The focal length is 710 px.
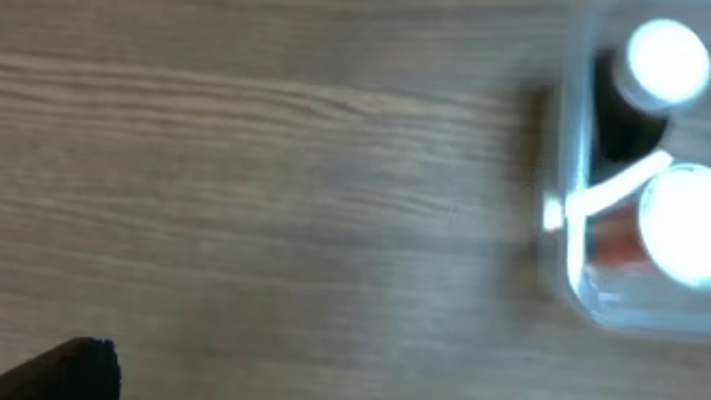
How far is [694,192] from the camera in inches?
8.00

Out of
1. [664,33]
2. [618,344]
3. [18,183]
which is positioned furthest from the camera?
[18,183]

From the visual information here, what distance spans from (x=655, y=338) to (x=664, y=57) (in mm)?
160

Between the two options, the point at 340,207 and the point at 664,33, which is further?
the point at 340,207

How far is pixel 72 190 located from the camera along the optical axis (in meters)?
0.357

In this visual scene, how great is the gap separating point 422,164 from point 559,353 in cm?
11.3

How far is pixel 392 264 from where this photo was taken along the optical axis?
34.5 cm

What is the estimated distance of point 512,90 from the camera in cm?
35.4

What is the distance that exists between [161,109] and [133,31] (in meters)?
0.044

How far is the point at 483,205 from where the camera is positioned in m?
0.347

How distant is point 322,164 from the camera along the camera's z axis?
35.3cm

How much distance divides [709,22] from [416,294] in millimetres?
181

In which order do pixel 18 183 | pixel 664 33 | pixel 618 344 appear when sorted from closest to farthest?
pixel 664 33
pixel 618 344
pixel 18 183

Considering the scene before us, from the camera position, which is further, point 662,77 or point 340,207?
point 340,207

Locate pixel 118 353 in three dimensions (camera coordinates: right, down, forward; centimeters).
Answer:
(-10.5, 6.8, 34.5)

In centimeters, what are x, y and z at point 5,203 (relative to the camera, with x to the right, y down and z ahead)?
(-16.2, 0.0, 35.7)

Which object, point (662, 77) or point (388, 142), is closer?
point (662, 77)

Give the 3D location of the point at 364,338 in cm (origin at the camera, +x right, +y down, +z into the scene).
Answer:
(0.6, 6.4, 34.1)

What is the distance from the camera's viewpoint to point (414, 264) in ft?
1.132

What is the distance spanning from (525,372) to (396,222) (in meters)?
0.094

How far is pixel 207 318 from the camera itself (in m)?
0.346

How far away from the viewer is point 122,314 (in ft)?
1.141

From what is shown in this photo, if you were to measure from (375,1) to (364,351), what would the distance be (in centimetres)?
17.5
